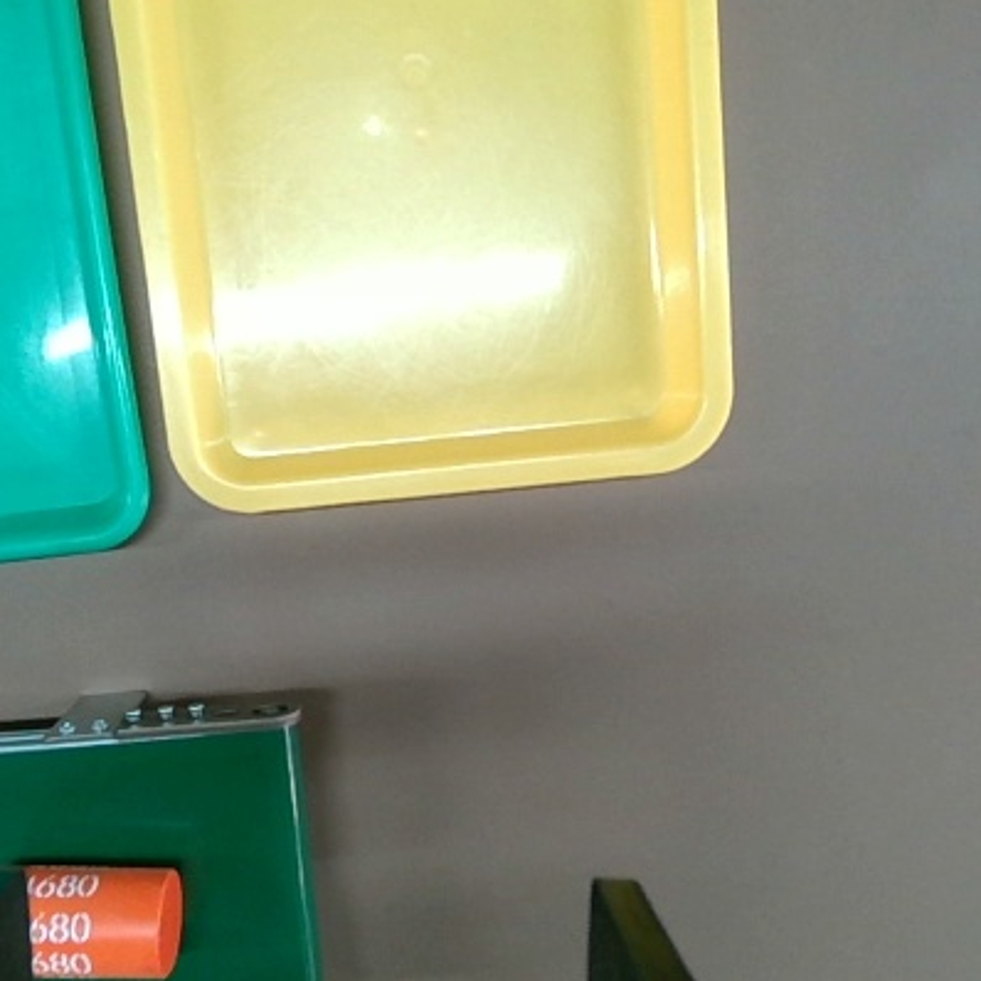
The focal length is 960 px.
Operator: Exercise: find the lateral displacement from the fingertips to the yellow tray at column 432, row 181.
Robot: 38 millimetres to the right.
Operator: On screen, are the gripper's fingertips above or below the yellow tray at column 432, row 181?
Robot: Below.
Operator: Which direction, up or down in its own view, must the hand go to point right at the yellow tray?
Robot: Up.
